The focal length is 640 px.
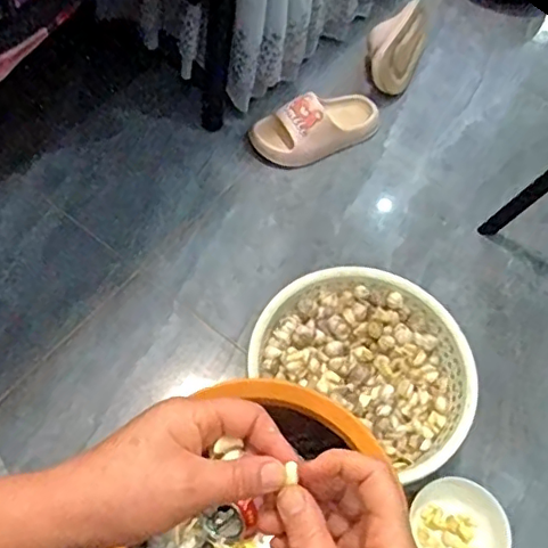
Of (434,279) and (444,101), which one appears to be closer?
(434,279)

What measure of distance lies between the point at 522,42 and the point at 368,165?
486 mm

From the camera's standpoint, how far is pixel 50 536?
0.310m

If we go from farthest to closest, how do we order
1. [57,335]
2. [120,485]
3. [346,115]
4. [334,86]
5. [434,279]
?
[334,86] → [346,115] → [434,279] → [57,335] → [120,485]

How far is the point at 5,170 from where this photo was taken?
1.028m

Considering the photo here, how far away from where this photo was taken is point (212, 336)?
92.7 centimetres

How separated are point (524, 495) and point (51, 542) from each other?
717 millimetres

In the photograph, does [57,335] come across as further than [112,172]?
No

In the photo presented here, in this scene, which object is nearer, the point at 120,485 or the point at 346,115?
the point at 120,485

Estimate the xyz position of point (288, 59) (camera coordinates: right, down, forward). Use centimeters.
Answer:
(2.5, -36.6, 109.7)

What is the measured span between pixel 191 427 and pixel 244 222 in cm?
71.5

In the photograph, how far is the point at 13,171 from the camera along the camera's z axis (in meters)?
1.030

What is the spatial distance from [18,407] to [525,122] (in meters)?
0.992

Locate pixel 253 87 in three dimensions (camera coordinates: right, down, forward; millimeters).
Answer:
(-34, -308, 1057)

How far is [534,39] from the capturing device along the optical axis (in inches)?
52.02

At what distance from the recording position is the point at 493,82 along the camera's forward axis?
1245 mm

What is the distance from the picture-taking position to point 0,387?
0.872 m

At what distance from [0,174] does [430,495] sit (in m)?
0.806

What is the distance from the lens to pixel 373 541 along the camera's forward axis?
327mm

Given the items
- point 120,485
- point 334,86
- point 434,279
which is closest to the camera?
point 120,485

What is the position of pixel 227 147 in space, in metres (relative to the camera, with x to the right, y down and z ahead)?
(-0.081, -0.218, 1.105)

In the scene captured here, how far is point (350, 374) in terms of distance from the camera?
2.841 feet

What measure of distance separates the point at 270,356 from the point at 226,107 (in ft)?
1.604
